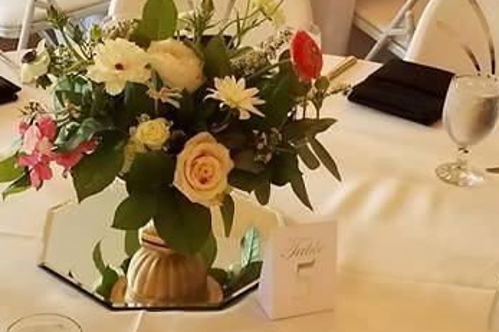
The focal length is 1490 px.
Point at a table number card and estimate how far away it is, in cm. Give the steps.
Location: (299, 270)
Opposite edges: (279, 316), (318, 223)
Span in the image = √((318 − 279)² + (316 − 223)²) = 101 px
True span ≈ 9.8 cm
Distance = focal length × true span ÷ span in the image = 1490 × 9.8 ÷ 101 = 144.6 cm
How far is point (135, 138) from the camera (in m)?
1.35
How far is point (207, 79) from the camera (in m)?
1.38
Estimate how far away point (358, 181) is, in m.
1.72
